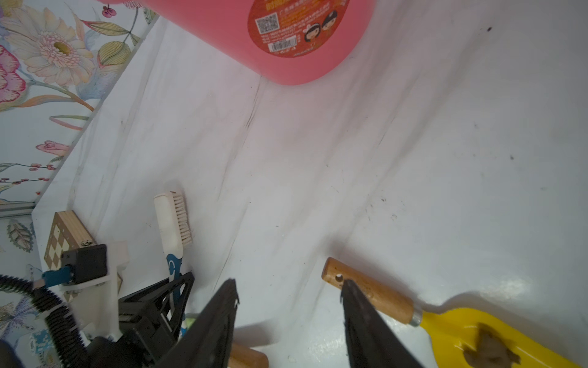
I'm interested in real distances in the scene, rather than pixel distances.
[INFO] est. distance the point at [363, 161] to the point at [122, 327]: 0.296 m
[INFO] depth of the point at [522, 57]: 0.164 m
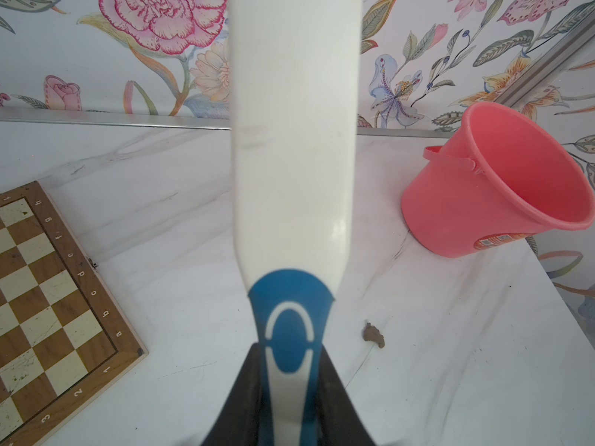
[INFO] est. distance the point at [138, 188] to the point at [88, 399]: 0.239 m
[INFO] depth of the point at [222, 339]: 0.308 m
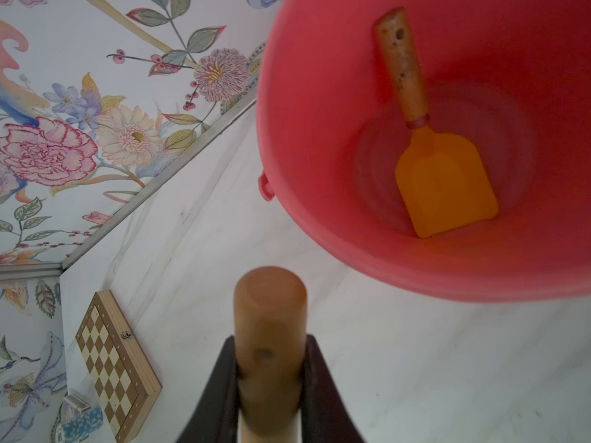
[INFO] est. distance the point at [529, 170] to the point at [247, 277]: 0.270 m
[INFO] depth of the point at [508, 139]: 0.244 m
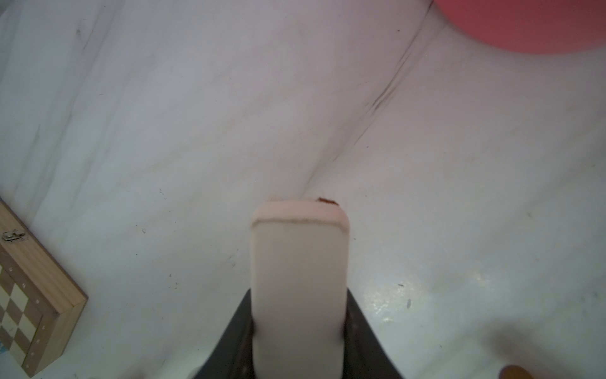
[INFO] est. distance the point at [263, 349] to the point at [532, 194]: 0.181 m
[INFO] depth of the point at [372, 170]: 0.158 m
